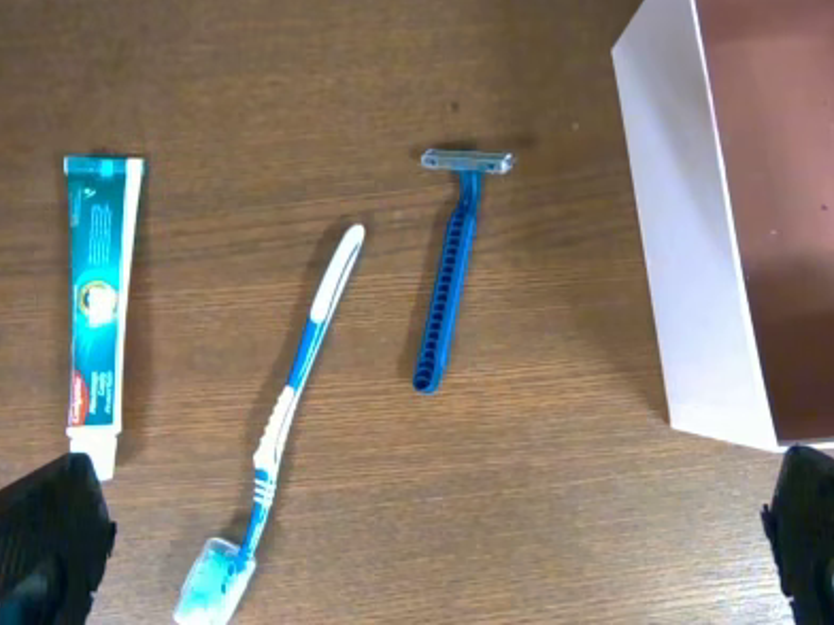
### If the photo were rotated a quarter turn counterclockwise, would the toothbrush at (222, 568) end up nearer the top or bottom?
Bottom

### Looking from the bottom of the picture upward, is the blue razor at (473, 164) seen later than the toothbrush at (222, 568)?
Yes

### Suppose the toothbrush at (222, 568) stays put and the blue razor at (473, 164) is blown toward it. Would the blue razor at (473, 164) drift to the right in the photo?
No

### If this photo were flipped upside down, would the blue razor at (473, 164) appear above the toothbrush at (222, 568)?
No

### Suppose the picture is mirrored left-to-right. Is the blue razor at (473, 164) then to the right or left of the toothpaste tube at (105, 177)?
Left

